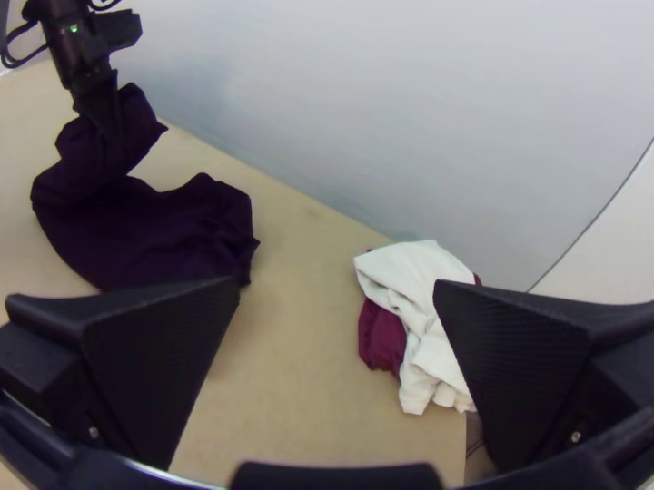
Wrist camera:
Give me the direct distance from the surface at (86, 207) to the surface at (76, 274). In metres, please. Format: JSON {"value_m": 0.086}
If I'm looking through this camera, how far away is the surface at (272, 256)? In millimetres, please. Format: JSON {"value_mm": 437}
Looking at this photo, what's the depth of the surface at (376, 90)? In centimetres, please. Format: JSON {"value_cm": 53.8}
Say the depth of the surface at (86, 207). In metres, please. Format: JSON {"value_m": 0.304}
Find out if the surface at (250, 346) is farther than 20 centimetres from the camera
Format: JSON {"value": true}
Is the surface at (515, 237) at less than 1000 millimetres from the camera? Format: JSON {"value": true}
